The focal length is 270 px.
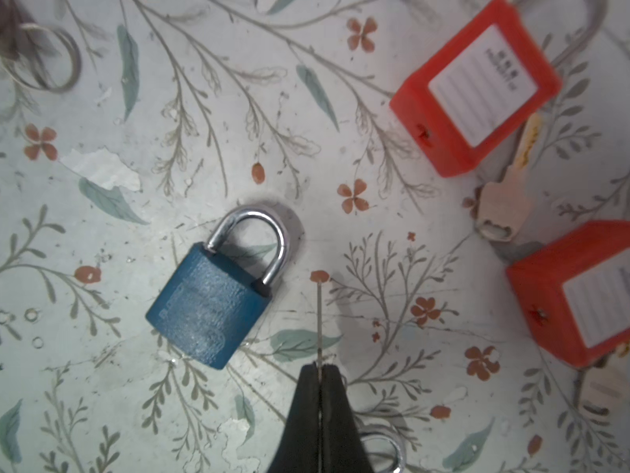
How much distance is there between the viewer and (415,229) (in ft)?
0.380

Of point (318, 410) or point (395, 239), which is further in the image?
point (395, 239)

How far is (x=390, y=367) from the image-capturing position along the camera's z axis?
0.402ft

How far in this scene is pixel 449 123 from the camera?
0.092 m

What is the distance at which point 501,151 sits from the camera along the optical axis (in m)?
0.112

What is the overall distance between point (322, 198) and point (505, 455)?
0.145m

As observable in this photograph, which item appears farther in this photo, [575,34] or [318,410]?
[575,34]

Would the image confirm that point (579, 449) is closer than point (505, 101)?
No

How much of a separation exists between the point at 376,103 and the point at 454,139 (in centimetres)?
3.6

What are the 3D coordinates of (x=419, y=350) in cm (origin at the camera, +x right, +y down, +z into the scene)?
(4.8, 4.9, 12.2)

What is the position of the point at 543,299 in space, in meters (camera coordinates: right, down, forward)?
(0.090, 0.023, 0.103)

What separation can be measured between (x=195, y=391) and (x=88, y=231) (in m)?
0.081

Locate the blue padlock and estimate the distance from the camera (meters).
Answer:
[208, 302], 0.104 meters

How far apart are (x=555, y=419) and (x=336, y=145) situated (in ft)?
0.521

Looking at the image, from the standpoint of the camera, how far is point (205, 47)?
10.8 cm

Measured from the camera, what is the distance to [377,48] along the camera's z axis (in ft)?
0.354

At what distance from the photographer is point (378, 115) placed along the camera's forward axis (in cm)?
11.1

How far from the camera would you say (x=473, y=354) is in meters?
0.122
